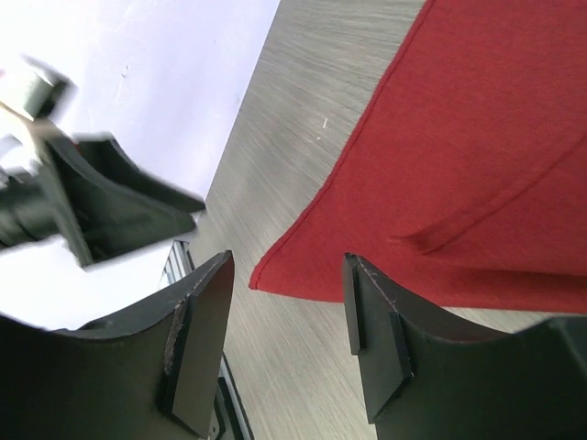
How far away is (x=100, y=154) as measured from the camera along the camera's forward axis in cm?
34.5

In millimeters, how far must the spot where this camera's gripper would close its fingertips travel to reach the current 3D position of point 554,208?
151

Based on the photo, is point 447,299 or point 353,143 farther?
point 353,143

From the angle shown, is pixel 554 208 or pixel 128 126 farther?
pixel 128 126

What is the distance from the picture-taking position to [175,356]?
0.08 metres

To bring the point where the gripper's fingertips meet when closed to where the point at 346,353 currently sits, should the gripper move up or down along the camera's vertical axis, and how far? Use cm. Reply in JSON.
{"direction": "down", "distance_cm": 9.7}

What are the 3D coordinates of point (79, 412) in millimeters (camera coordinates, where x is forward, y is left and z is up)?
(51, 31, -28)

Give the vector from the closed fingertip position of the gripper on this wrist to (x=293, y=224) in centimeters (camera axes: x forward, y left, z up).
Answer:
(24.5, -0.1, 1.3)

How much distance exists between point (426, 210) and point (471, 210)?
0.125ft

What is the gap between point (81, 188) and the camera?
10.23 inches

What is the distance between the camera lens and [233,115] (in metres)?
0.60

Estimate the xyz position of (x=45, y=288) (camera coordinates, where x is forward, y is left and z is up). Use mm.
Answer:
(695, 488, -135)

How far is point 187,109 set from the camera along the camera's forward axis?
0.62 meters

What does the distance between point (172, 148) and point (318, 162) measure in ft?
1.19

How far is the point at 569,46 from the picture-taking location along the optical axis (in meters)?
0.20

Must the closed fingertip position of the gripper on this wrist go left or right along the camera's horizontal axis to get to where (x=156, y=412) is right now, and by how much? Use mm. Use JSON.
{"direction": "left", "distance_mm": 26}

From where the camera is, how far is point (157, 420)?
76 mm

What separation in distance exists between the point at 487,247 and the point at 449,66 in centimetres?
14.5

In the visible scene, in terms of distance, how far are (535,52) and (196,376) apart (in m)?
0.26

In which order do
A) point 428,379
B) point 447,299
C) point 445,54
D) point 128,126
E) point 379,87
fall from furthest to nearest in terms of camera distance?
point 128,126 > point 379,87 > point 445,54 > point 447,299 > point 428,379

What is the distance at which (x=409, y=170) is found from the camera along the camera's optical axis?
0.923 ft

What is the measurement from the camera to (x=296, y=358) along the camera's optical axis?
1.189 ft

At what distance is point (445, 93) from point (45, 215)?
32.6 centimetres

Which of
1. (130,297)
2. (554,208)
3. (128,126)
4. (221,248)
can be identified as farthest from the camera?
(130,297)

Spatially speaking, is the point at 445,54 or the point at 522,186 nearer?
the point at 522,186

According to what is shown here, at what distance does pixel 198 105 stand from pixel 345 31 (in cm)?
32.6

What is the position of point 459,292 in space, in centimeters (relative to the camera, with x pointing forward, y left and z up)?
(22.7, -10.4, -4.7)
